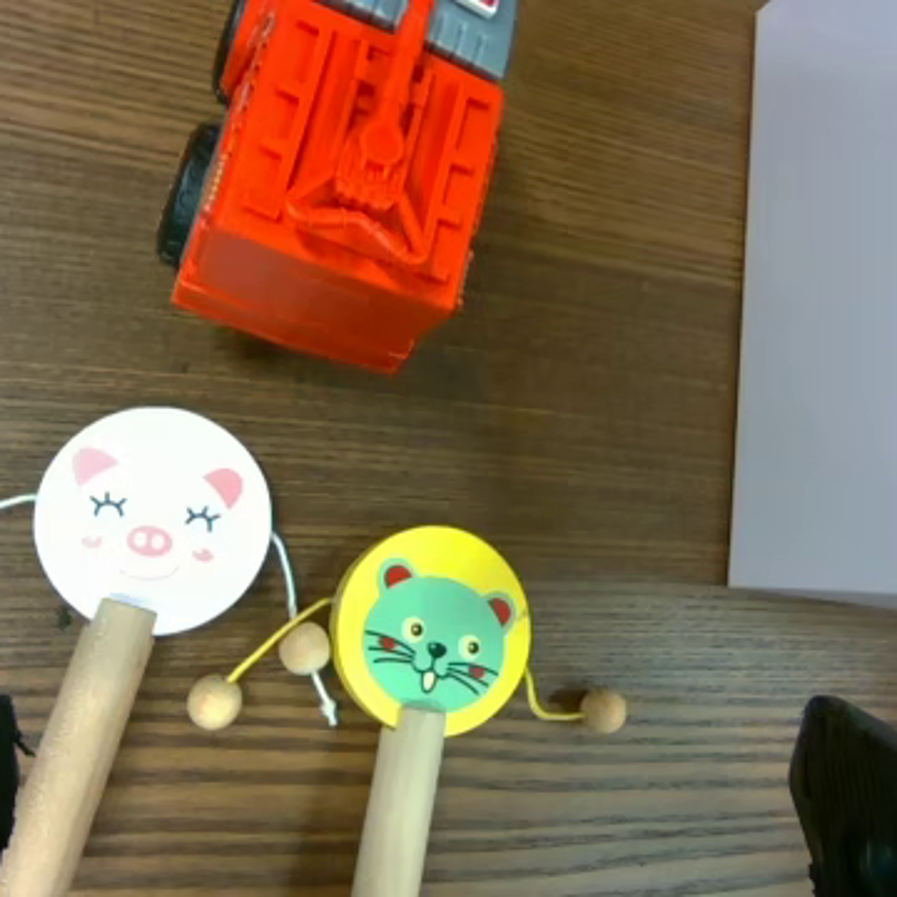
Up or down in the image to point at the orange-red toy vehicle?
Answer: up
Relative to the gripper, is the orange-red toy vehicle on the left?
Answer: yes
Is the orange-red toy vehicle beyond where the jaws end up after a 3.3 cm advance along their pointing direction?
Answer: yes
